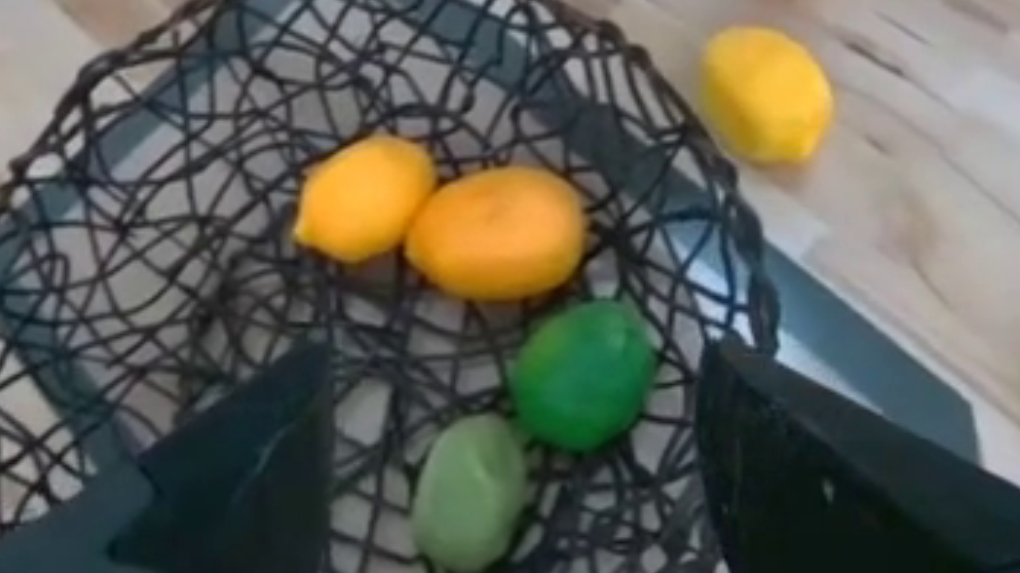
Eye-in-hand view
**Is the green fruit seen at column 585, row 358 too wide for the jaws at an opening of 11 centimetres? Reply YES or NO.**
NO

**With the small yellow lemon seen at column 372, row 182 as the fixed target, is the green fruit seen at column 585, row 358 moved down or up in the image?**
up

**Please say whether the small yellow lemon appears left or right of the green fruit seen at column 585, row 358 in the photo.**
left

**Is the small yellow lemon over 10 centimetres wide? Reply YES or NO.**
NO

